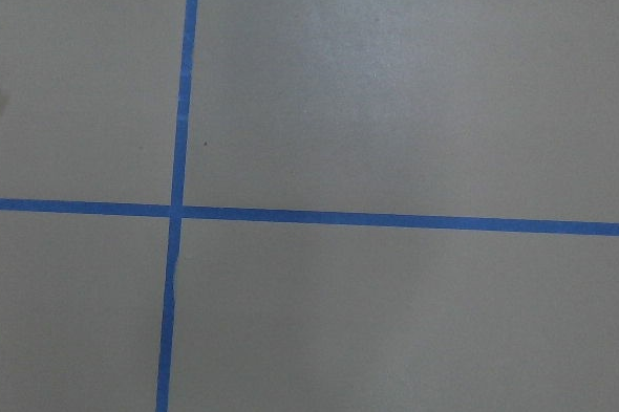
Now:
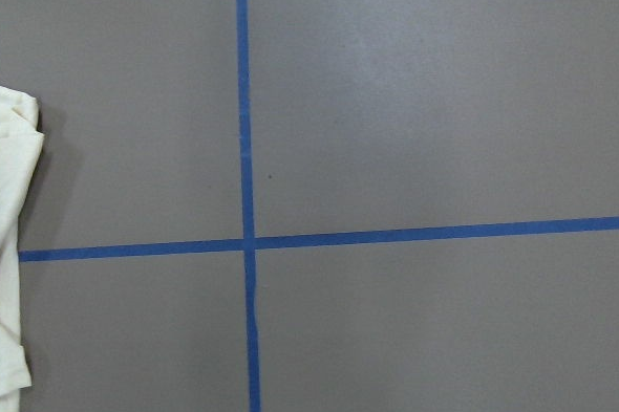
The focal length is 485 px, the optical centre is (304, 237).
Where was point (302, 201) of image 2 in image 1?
[236, 173]
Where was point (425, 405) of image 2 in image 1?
[337, 393]
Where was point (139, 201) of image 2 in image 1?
[64, 155]
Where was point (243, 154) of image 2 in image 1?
[180, 117]
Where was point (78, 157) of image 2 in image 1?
[3, 101]
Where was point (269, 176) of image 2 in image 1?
[204, 143]
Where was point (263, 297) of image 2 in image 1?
[185, 268]
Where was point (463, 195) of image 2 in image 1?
[399, 185]
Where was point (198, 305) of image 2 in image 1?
[116, 270]
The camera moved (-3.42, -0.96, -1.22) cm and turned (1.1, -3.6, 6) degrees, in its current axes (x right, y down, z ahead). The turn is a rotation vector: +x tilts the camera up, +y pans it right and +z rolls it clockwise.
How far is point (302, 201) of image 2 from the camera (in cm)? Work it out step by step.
In image 1: (236, 173)
Lens distortion: small
With the camera's turn undone = (236, 173) rotated by (-1.1, 3.6, -6) degrees = (261, 189)
Shift in x = 261 - 302 = -41 px
Pixels from centre = 261 - 304 = -43 px
Depth = (focal length * move right - pixels from centre * move ahead) / shift = (485 * (-3.42) - (-43) * (-1.22)) / (-41) = (-1658.7 - 52.46) / (-41) = -1711.16 / (-41) = 41.7 cm
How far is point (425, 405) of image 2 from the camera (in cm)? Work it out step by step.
In image 1: (337, 393)
Lens distortion: small
With the camera's turn undone = (337, 393) rotated by (-1.1, 3.6, -6) degrees = (385, 399)
Shift in x = 385 - 425 = -40 px
Pixels from centre = 385 - 304 = 81 px
Depth = (focal length * move right - pixels from centre * move ahead) / shift = (485 * (-3.42) - 81 * (-1.22)) / (-40) = (-1658.7 - (-98.82)) / (-40) = -1559.88 / (-40) = 39.0 cm
